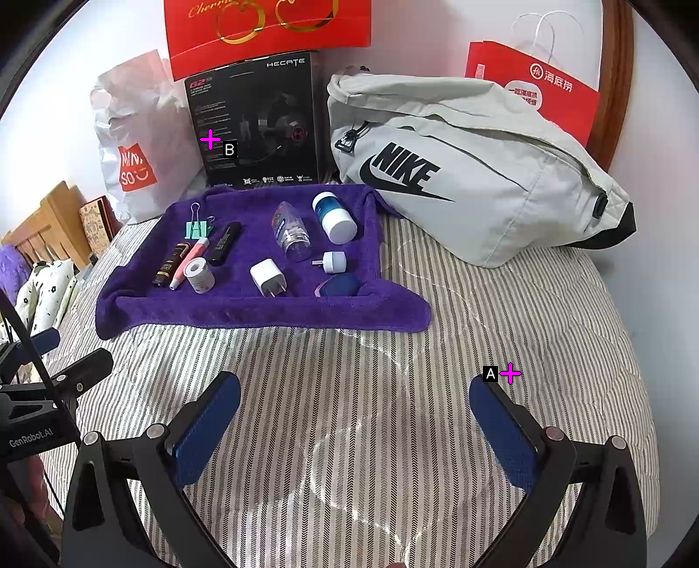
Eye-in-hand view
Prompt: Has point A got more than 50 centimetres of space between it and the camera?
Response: Nope.

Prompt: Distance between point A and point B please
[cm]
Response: ~52.8 centimetres.

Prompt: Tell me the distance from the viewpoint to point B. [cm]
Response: ~34.5 centimetres.

